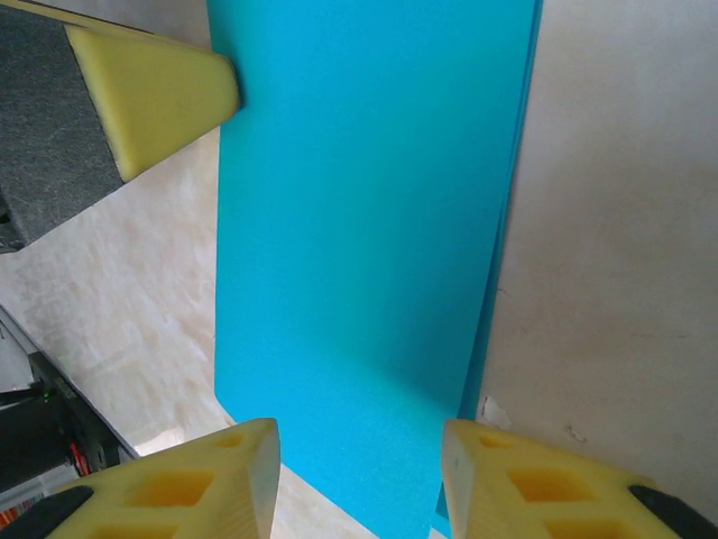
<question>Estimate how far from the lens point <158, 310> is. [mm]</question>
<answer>~208 mm</answer>
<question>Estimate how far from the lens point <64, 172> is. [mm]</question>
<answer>~108 mm</answer>
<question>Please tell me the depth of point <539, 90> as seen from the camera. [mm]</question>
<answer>~75 mm</answer>
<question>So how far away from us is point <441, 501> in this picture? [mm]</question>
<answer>~112 mm</answer>
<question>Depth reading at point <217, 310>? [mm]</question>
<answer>~169 mm</answer>
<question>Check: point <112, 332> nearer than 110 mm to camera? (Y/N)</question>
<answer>N</answer>
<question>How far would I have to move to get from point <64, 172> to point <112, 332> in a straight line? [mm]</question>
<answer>~184 mm</answer>
